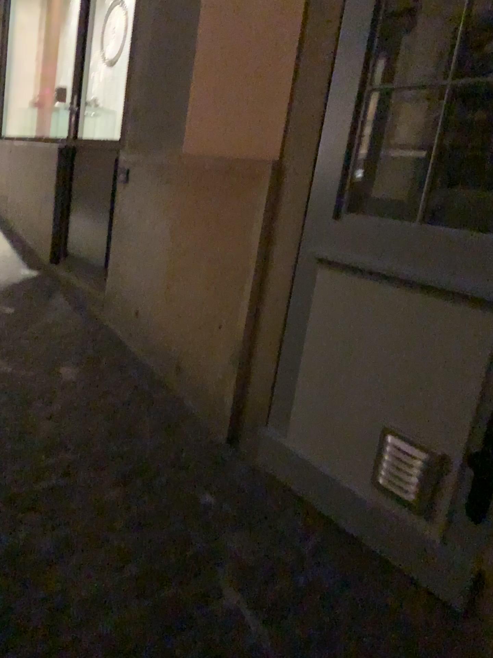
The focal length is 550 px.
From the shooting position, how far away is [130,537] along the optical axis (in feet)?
5.36

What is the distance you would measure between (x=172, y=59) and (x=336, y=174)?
4.11 feet

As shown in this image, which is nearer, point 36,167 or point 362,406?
point 362,406

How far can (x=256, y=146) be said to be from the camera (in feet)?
6.67

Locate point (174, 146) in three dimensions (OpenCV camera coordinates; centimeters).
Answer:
(-33, -81, 251)

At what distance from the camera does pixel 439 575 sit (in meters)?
1.47

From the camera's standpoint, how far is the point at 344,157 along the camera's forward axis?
1763 millimetres

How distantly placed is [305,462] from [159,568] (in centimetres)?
58

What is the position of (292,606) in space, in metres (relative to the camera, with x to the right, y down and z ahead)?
(0.13, 0.79, 1.51)

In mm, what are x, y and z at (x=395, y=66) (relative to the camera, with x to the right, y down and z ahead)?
(458, -779, 1670)

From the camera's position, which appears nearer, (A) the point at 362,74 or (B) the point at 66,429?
(A) the point at 362,74

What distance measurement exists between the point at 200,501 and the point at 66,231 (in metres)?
2.48

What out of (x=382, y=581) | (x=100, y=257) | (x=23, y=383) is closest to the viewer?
(x=382, y=581)

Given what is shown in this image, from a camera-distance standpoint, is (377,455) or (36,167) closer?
(377,455)

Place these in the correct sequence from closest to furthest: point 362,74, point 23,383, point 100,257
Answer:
1. point 362,74
2. point 23,383
3. point 100,257

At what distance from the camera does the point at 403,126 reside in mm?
1647

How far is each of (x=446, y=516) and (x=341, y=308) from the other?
666 millimetres

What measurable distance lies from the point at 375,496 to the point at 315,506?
26cm

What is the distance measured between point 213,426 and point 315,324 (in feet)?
2.29

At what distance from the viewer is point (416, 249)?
1523mm

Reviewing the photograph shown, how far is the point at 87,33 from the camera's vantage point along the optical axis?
11.6ft

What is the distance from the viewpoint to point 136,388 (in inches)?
97.7

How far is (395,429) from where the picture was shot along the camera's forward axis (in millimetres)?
1574
